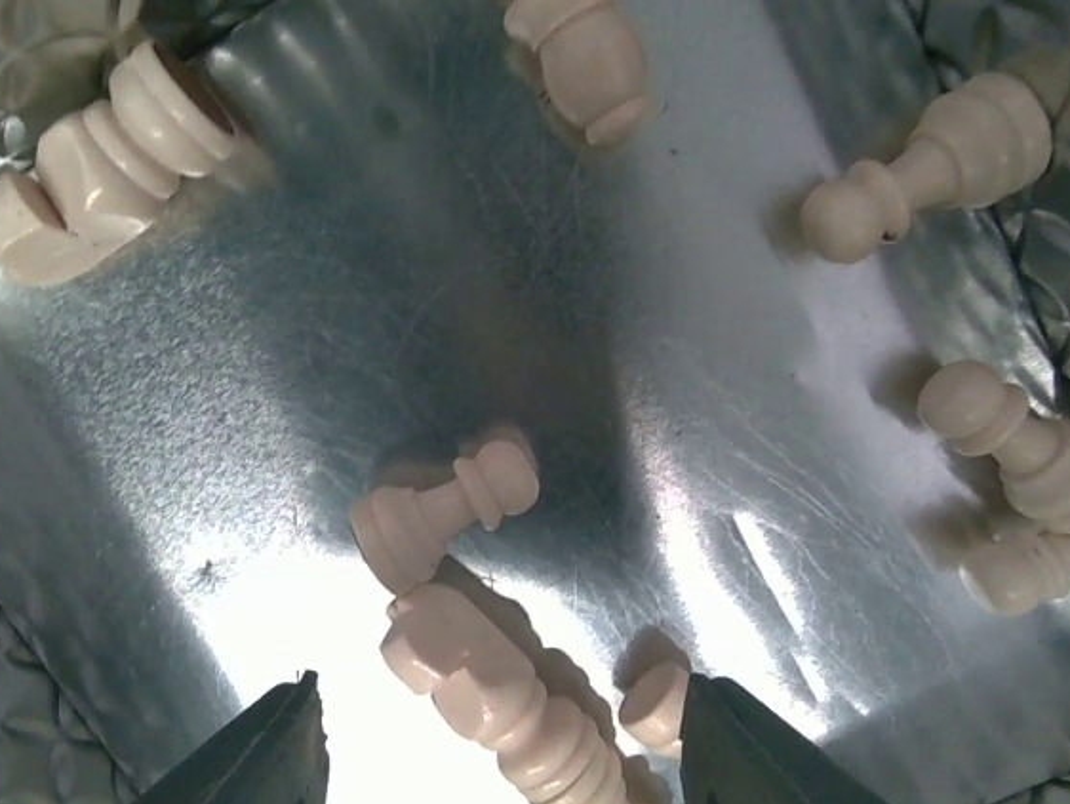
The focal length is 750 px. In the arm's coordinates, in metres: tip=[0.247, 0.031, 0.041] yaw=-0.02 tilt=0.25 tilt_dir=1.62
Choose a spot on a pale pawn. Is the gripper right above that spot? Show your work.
Pale pawn: pixel (981, 138)
Where the gripper would land: (504, 651)
Gap right in the picture: about 0.060 m
Gap up in the picture: about 0.071 m
Picture right, in the arm's axes = (cos(yaw), sin(yaw)) = (cos(-0.02), sin(-0.02)) = (1.000, -0.020)
Picture up, in the arm's axes = (-sin(yaw), cos(yaw)) = (0.020, 1.000)
Move = gap right * picture right + gap up * picture up = 0.060 * (1.000, -0.020) + 0.071 * (0.020, 1.000) = (0.061, 0.070) m
Target = tip + move = (0.247, 0.031) + (0.061, 0.070) = (0.308, 0.101) m
Length of the move = sqrt(0.061^2 + 0.070^2) = 0.093 m
Lined up (within 0.02 m)? 0.093 >= 0.02, so no
